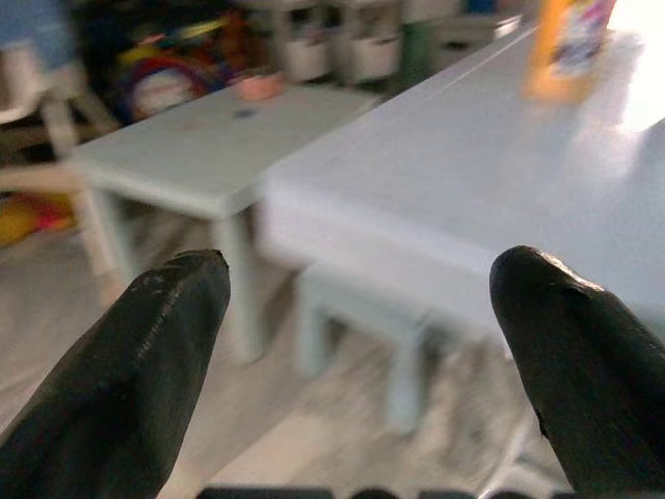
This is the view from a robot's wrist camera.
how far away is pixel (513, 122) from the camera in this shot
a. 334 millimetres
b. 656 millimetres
a. 334 millimetres

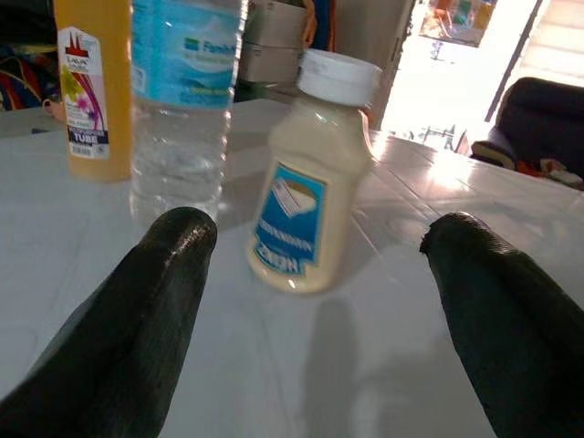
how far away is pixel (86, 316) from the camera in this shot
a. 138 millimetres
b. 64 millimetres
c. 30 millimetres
b. 64 millimetres

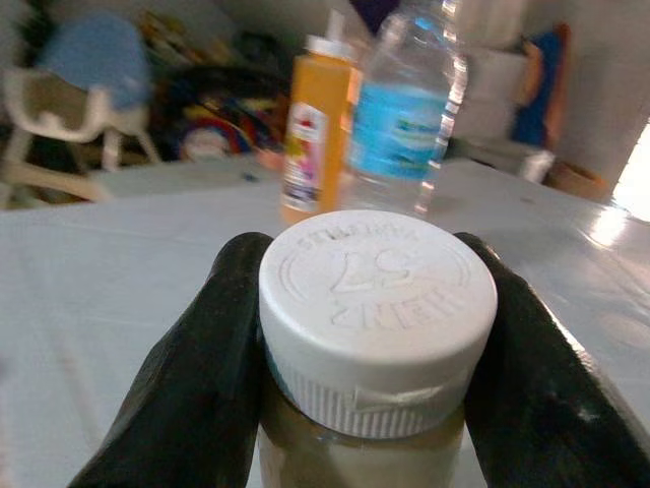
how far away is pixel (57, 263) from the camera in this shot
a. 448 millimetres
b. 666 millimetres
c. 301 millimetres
c. 301 millimetres

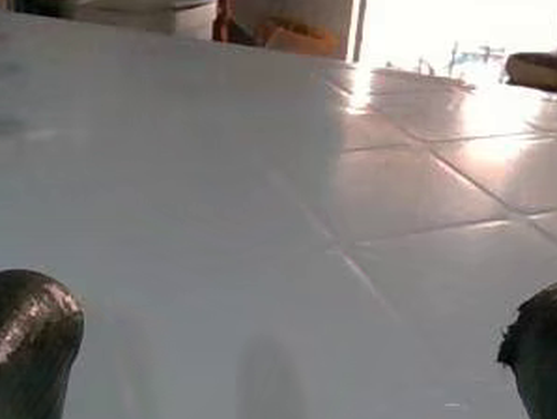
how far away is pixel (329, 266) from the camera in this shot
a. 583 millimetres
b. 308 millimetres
b. 308 millimetres

